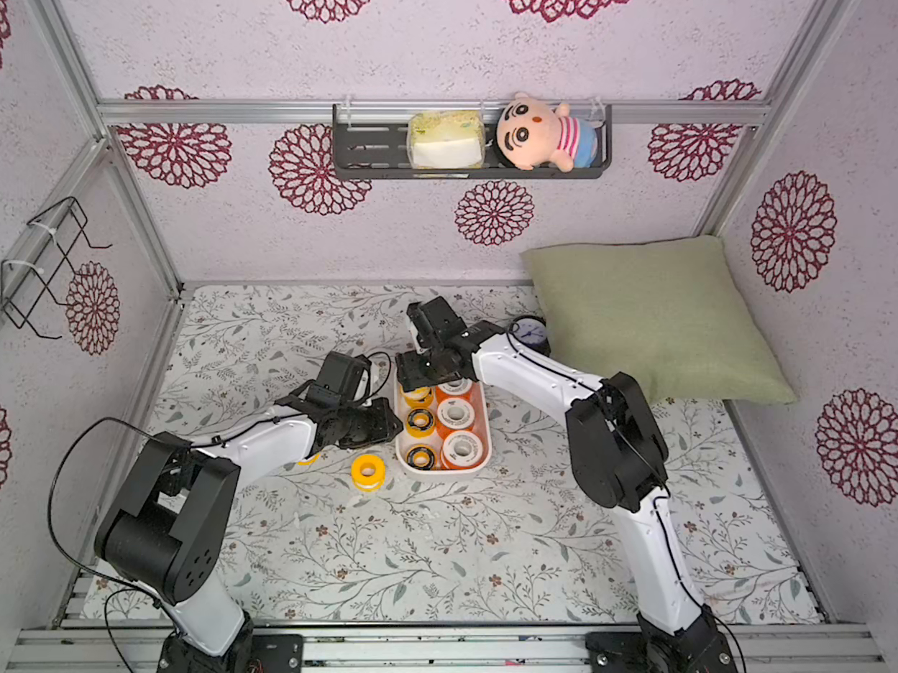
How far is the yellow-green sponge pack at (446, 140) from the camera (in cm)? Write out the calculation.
Opposite edges: (408, 140), (483, 140)
True size ≈ 12.9 cm
Apparent size = 483 − 408 = 75 px
Focal length ≈ 540 px
Depth = focal length × true size ÷ apparent size = 540 × 12.9 ÷ 75 = 92.9 cm
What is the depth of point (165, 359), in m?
1.133
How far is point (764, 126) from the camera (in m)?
0.962
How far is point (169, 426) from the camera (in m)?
1.009
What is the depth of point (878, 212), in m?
0.769
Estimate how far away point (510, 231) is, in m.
1.198
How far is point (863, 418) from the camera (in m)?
0.797
